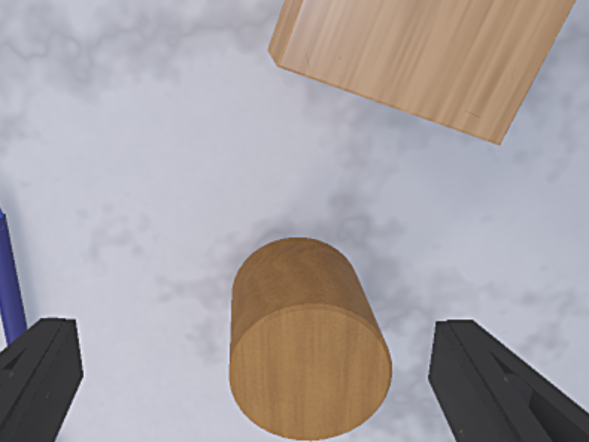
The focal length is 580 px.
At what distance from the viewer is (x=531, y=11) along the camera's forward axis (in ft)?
0.44

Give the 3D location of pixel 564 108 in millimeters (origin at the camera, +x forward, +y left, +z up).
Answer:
(199, -86, 36)

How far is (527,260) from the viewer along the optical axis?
21.7 centimetres

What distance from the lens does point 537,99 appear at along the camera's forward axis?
7.75 inches

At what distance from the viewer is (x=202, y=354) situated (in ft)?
0.72

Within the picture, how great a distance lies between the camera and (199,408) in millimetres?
228

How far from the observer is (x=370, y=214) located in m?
0.20

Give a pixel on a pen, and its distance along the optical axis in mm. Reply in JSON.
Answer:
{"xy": [11, 305], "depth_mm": 197}

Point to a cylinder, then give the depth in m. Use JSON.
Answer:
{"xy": [304, 342], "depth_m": 0.162}

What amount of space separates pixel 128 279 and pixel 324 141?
8.6 centimetres

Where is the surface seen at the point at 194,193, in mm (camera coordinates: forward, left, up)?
(197, 35, 10)

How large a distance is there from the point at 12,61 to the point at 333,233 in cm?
12.1

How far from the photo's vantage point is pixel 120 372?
8.64 inches

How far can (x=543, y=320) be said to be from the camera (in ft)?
0.74
